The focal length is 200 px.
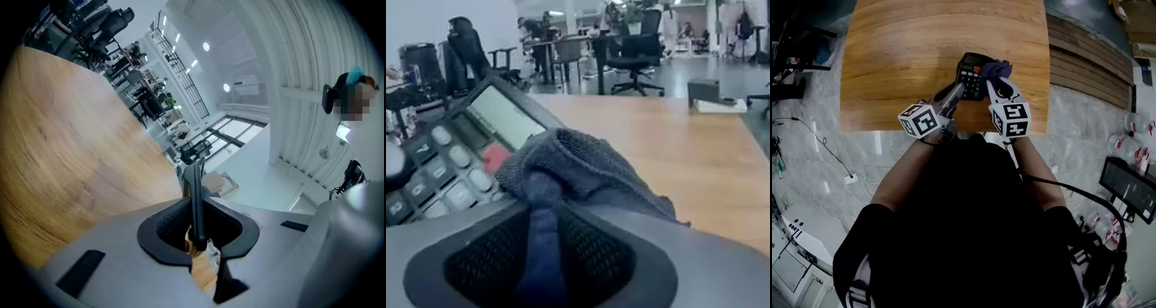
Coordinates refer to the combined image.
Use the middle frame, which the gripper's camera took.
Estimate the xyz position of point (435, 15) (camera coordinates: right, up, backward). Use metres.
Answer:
(-2.495, 2.341, -2.502)

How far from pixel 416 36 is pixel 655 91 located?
3716mm

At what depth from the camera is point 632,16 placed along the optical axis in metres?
1.343

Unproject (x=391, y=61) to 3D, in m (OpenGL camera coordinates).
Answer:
(-2.749, 1.228, -2.069)

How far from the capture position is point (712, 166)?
40.3cm

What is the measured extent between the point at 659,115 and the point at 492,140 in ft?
2.028

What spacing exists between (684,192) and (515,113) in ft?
1.073

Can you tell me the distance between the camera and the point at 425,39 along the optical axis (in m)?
2.490

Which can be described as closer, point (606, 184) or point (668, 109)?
point (606, 184)

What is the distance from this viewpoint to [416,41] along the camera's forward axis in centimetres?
233.4

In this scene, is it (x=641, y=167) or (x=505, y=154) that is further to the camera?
(x=641, y=167)

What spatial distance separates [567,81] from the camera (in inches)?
136.77

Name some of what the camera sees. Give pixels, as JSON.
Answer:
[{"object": "cloth", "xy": [576, 161]}]

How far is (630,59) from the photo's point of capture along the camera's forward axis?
211.7 cm

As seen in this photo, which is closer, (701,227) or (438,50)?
(701,227)

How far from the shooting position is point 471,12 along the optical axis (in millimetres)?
3256

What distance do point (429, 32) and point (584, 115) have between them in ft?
11.917

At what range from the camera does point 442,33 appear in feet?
9.009
